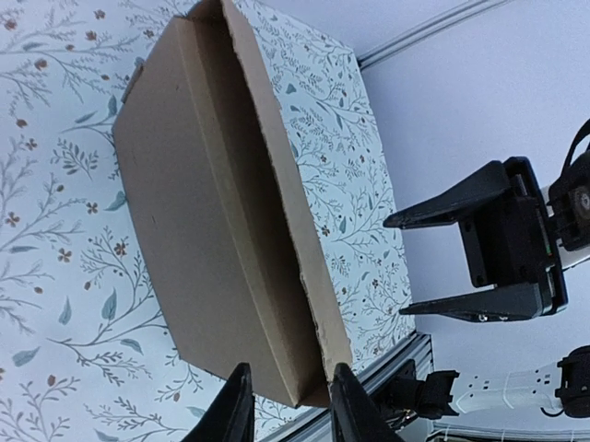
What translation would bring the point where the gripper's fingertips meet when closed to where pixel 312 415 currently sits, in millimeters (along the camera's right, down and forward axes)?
(32, 258, 329)

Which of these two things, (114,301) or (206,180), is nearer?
(206,180)

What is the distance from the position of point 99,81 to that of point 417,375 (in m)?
0.80

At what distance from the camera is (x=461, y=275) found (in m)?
0.65

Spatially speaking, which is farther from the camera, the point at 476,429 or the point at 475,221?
the point at 476,429

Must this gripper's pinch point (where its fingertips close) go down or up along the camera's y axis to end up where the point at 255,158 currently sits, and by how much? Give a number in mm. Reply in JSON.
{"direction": "up", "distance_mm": 86}

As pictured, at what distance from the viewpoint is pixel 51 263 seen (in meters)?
0.23

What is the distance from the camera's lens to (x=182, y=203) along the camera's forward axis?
0.20 m

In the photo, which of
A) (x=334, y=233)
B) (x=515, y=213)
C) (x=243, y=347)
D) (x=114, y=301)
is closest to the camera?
(x=515, y=213)

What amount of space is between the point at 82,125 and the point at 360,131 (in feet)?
1.75

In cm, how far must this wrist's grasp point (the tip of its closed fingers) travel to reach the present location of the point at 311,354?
9.2

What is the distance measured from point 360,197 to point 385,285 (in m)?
0.18

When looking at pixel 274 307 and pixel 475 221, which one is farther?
pixel 475 221

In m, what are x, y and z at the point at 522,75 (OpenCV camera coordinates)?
(0.494, -0.304, 0.505)

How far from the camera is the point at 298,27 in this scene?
57.2 centimetres

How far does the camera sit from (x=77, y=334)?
0.23 metres

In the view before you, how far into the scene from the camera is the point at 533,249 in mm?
141

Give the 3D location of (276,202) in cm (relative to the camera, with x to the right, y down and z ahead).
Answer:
(-0.9, -0.8, 18.4)

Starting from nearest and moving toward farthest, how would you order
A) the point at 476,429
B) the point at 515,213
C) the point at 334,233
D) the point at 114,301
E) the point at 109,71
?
the point at 515,213 < the point at 114,301 < the point at 109,71 < the point at 334,233 < the point at 476,429

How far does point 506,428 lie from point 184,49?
953 mm

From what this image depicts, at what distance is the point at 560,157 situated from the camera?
0.47 meters

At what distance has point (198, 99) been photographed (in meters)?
0.17

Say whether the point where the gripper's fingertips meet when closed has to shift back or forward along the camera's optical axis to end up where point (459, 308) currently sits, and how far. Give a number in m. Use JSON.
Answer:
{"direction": "forward", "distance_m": 0.053}

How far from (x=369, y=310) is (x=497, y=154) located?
1.412 ft

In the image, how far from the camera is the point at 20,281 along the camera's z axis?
20.4 centimetres

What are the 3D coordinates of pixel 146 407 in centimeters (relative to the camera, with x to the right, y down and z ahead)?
(-14.9, 19.5, 25.6)

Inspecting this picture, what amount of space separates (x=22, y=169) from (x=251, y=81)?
0.24 meters
